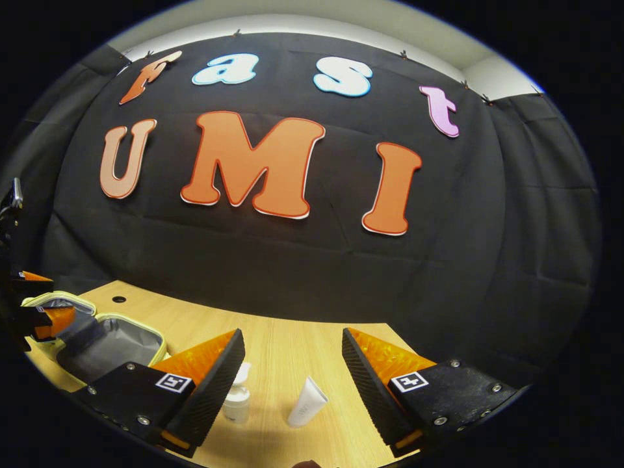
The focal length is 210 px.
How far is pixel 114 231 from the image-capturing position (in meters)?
0.466

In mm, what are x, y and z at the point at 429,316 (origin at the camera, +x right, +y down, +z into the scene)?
(458, 344, 647)

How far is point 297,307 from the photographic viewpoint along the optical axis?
1.949 ft

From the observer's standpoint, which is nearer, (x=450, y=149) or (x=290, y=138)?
(x=290, y=138)

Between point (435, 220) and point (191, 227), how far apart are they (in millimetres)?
730

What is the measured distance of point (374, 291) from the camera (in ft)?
1.973

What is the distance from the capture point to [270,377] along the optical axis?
0.337m

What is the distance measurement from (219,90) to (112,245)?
688 mm

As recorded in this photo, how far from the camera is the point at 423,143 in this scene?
1.783 feet

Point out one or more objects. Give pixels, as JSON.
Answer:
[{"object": "pump bottle", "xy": [237, 396]}]

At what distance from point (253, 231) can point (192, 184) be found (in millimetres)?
225

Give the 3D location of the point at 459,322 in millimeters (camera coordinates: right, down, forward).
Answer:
(665, 425, 675)

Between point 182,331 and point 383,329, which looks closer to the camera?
point 182,331

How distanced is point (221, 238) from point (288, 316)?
1.108 feet

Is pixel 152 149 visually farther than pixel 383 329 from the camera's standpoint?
No

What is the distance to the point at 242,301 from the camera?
0.575m

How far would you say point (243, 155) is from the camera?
0.479m

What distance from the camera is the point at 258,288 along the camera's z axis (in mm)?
565
